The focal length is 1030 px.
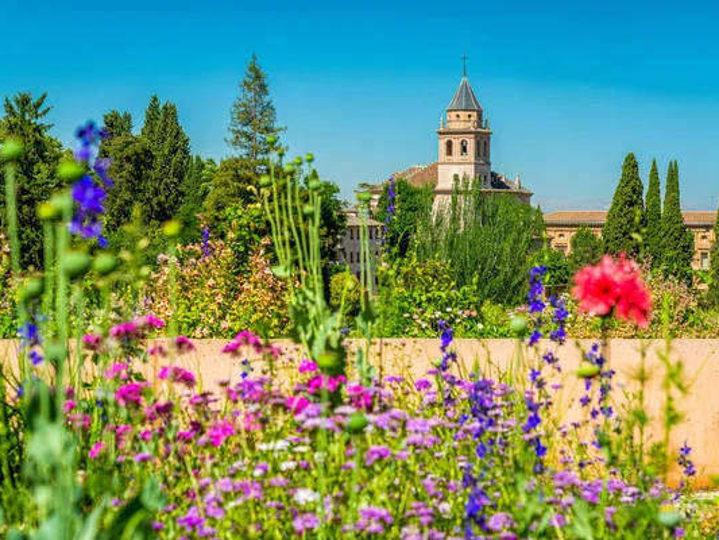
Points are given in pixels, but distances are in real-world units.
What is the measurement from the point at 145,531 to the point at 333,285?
30.6m

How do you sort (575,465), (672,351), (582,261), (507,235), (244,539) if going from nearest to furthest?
(244,539) < (575,465) < (672,351) < (507,235) < (582,261)

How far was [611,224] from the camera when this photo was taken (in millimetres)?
57616

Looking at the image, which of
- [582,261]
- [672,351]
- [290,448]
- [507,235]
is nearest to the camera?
[290,448]

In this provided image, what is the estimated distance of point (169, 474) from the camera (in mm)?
3317

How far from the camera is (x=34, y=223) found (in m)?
32.7

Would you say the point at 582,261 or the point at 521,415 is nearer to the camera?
the point at 521,415

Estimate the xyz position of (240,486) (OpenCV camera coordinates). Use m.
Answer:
(-0.31, 0.57, 2.70)

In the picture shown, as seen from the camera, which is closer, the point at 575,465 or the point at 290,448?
the point at 290,448

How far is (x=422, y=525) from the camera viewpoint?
277 cm

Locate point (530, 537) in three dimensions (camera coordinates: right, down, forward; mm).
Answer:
(475, 742, 2867)

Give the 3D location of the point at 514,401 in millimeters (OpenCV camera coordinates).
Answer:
(541, 458, 3607)

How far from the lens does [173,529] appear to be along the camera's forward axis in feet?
8.83

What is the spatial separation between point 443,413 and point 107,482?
173 centimetres

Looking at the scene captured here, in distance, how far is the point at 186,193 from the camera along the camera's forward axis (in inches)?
2000

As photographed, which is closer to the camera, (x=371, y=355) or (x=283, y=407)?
(x=283, y=407)

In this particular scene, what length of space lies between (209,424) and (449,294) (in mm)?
6112

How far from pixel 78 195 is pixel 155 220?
42462mm

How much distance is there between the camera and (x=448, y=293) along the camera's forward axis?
9120 millimetres

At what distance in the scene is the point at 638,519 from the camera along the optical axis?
8.77ft

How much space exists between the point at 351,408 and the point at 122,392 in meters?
0.75

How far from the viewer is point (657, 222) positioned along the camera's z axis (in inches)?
2287

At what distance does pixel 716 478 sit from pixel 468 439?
105 centimetres
